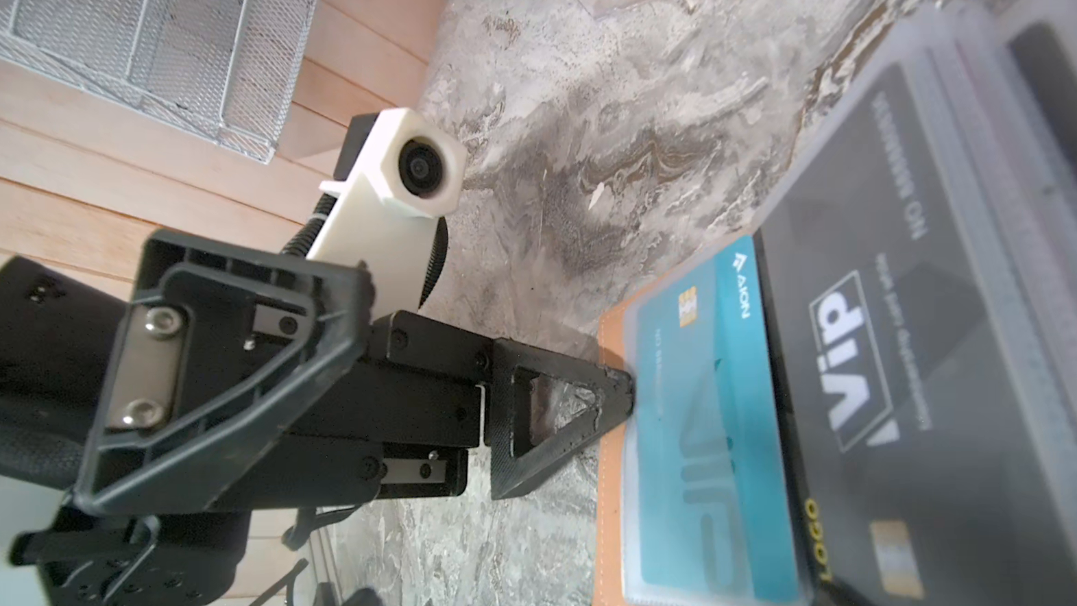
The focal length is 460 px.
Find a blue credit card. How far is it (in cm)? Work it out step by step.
Pixel: (716, 513)
Edge pixels: (679, 279), (723, 596)
Span in the image = sqrt((723 - 679)**2 + (596 - 279)**2) = 320 px
True span ~ 8.4 cm
Distance = focal length * true span / span in the image = 460 * 8.4 / 320 = 12.1 cm
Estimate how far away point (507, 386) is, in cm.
20.2
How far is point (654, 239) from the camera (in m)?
0.179
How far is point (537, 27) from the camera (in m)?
0.320
